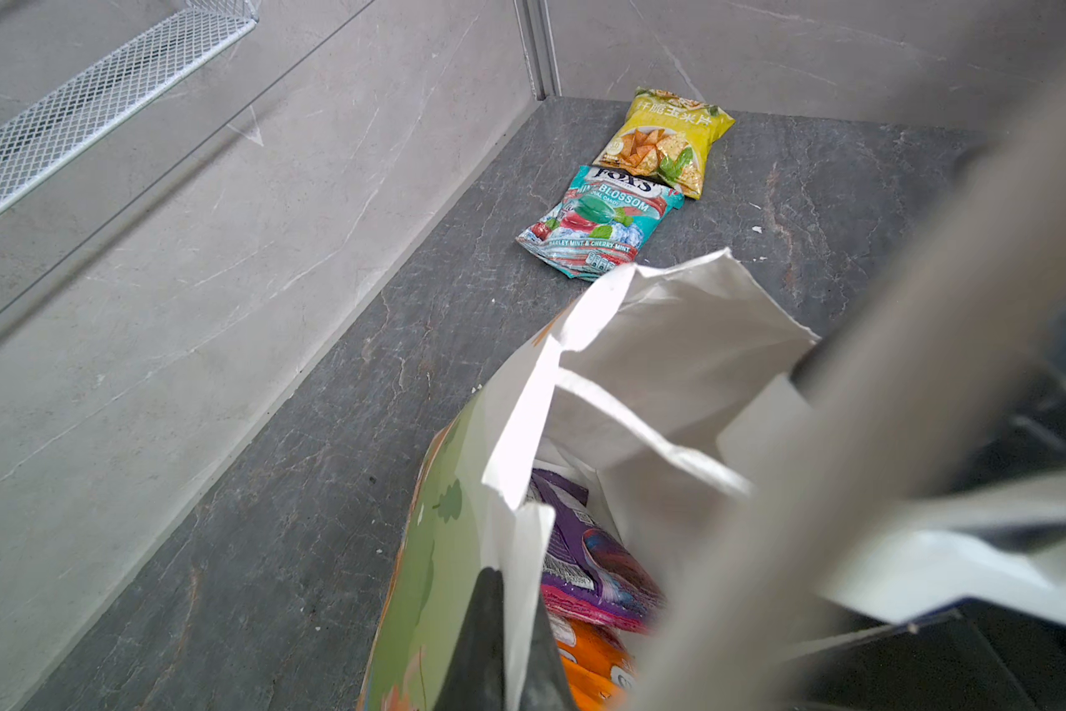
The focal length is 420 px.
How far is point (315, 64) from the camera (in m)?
0.444
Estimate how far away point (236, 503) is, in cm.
44.8
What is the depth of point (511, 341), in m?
0.453
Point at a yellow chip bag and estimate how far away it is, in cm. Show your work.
Location: (672, 129)
Endpoints: (652, 177), (679, 97)
Span in the image = √((679 − 652)² + (177 − 97)²) = 84 px
Real span ≈ 10.5 cm
Distance = focal length × real span ÷ span in the image = 420 × 10.5 ÷ 84 = 52.5 cm
